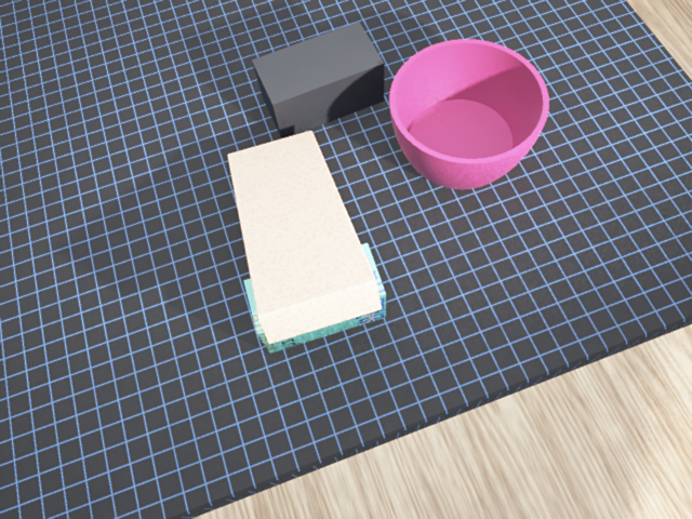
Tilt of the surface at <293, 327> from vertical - 22 deg
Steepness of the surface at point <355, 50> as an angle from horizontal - 0 deg
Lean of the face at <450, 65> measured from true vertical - 10 deg
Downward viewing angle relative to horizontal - 65 deg
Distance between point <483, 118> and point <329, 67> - 0.128 metres
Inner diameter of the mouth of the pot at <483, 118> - 0.103 metres
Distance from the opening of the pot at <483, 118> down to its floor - 0.049 metres
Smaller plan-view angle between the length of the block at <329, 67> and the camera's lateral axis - 23 deg
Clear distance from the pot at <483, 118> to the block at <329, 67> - 0.019 metres
